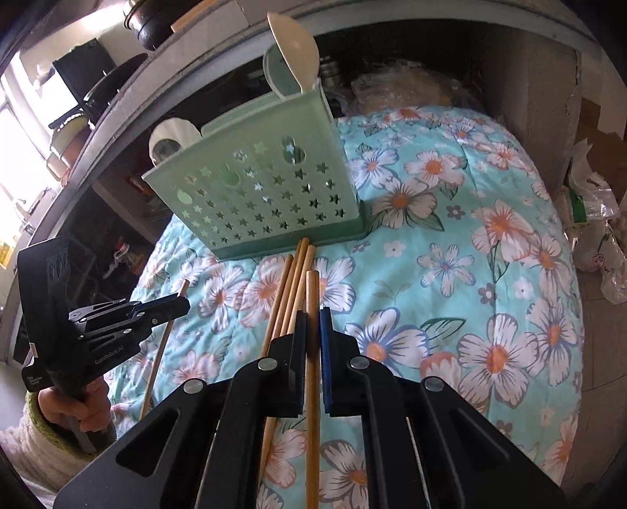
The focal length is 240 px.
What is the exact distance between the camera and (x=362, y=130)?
32.4 cm

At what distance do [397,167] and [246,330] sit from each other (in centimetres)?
23.6

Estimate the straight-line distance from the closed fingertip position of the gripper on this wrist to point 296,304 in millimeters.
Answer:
74

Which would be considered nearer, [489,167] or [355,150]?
[489,167]

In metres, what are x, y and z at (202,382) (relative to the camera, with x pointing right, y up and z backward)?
(-0.036, -0.041, -0.067)

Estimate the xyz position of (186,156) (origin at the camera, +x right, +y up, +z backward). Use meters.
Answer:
(-0.103, 0.085, -0.168)

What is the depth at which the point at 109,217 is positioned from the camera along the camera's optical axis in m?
1.075

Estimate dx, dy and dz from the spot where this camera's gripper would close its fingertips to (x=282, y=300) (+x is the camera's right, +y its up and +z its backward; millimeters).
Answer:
(-27, 0, -82)

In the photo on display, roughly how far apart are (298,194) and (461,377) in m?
0.189

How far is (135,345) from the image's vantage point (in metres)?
0.135

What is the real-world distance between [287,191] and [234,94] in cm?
80.2

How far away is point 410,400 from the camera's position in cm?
6.5

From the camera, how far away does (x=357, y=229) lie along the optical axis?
223mm

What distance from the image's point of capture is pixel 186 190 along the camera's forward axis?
0.653 ft

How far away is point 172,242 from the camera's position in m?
0.348

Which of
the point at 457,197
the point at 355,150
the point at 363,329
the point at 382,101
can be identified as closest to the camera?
the point at 363,329

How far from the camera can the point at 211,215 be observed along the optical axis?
22.6 cm

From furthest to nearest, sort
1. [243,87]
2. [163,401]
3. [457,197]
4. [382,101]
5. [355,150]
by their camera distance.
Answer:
[243,87] > [382,101] > [355,150] > [457,197] > [163,401]

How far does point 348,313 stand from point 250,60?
397 mm

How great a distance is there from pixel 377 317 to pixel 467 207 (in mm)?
132

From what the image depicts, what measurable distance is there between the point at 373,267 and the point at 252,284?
12.0 cm

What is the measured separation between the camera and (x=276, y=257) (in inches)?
9.68

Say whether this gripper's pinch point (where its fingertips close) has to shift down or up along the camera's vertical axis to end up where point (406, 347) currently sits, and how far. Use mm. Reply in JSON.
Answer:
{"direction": "down", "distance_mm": 26}

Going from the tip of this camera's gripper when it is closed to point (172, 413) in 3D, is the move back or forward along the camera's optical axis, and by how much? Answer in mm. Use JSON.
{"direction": "back", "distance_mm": 76}

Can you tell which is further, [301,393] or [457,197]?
[457,197]

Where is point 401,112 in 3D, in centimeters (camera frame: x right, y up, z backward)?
(14.9, 24.2, -32.4)
